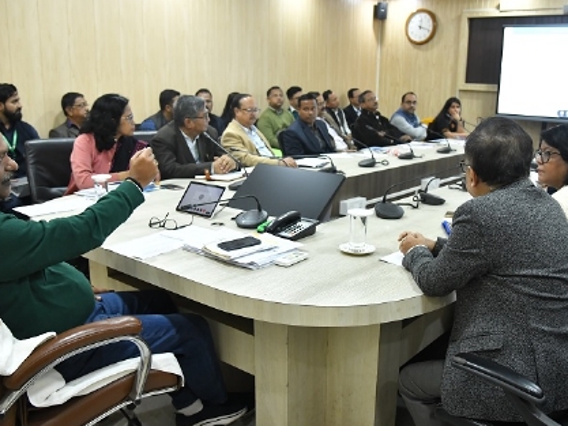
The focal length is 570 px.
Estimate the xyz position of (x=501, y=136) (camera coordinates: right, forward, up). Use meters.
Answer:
(0.57, 1.45, 0.20)

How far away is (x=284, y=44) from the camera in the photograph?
6.82m

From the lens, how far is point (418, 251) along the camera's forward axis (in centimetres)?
166

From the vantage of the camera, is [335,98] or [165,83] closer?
[165,83]

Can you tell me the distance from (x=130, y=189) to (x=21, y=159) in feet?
9.75

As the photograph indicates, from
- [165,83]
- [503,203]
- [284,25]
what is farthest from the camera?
[284,25]

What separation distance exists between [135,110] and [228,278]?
4.11 meters

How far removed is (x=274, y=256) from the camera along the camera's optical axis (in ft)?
5.86

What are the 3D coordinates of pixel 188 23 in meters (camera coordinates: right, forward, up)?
(-0.94, 5.73, 1.88)

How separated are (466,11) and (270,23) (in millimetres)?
2795

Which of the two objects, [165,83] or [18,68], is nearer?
[18,68]

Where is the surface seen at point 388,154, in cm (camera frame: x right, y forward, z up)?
(84, 451, 47)

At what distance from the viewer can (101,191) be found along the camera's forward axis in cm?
264

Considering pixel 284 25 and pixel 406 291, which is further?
pixel 284 25

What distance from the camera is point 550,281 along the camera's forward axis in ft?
4.40

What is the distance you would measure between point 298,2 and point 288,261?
19.1ft

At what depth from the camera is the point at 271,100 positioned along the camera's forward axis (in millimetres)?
6272

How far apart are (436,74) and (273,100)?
2950mm

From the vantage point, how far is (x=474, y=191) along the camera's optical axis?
60.9 inches

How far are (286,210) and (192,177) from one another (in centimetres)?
113

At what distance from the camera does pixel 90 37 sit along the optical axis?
4.97 metres

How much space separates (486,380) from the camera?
1.23 metres

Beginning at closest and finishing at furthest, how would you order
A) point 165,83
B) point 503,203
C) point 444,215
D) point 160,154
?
point 503,203, point 444,215, point 160,154, point 165,83
